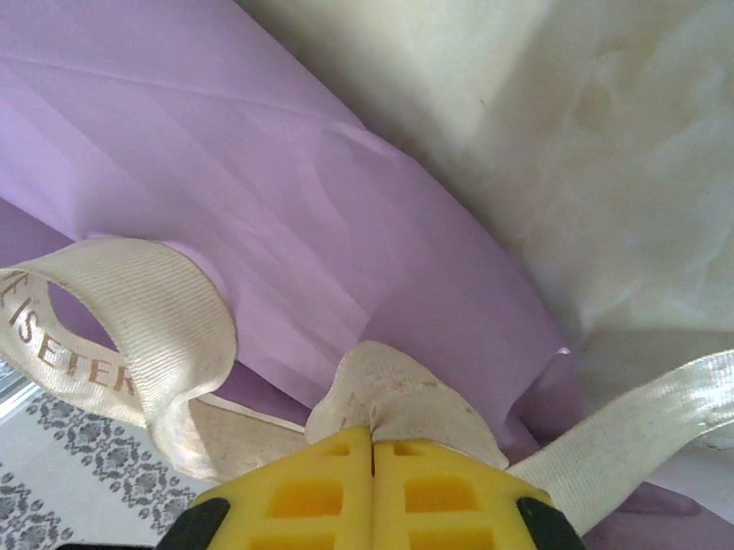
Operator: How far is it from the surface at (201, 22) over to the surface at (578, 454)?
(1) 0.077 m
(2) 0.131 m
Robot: 2
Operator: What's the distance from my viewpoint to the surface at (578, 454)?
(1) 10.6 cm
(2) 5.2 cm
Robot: 1
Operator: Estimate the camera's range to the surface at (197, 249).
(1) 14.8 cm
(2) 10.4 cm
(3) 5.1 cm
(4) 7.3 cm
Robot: 2
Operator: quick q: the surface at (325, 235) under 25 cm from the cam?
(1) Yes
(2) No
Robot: 1
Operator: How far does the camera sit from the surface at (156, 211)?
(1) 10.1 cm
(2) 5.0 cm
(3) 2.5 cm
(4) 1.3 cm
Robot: 1
